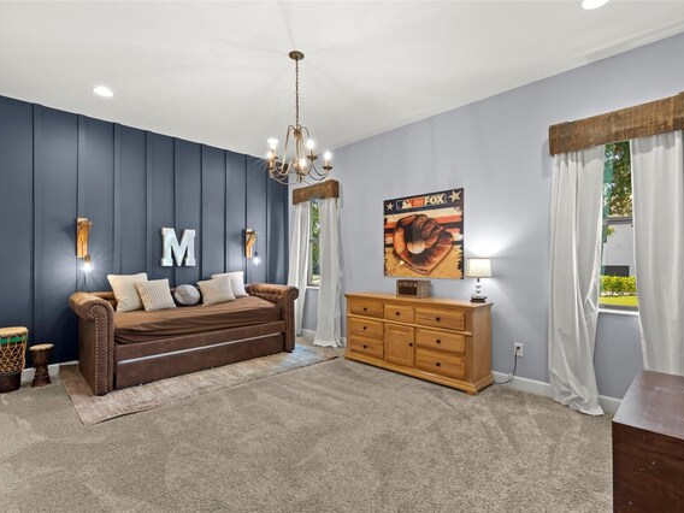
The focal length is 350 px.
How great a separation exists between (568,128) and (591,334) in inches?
69.3

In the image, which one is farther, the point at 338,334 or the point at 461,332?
the point at 338,334

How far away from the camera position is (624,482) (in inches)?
50.0

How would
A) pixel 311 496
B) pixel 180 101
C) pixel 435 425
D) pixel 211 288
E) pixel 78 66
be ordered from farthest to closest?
pixel 211 288
pixel 180 101
pixel 78 66
pixel 435 425
pixel 311 496

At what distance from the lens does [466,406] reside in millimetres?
2939

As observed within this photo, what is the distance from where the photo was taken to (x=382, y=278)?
15.3ft

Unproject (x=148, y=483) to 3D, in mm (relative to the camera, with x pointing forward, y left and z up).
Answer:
(1995, 1063, -1252)

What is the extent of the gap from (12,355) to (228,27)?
3518 mm

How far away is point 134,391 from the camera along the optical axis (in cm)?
339

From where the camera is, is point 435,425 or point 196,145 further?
point 196,145

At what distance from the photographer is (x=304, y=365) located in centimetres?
417

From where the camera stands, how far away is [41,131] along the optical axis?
4.02m

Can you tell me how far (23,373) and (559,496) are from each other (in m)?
4.85

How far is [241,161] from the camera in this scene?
578cm

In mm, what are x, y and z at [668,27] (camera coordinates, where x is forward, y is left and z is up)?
(2520, -2402, 1684)

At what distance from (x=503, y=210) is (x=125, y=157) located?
4595mm

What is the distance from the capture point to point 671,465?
1.18 meters

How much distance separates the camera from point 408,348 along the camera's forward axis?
3729 mm

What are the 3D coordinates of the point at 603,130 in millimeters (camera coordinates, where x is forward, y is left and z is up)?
(2804, -2127, 1021)

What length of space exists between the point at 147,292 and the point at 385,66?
3.62 m

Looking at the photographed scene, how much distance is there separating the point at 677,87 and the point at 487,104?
150 cm

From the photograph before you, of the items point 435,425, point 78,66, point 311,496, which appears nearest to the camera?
point 311,496

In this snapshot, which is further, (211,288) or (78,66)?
(211,288)
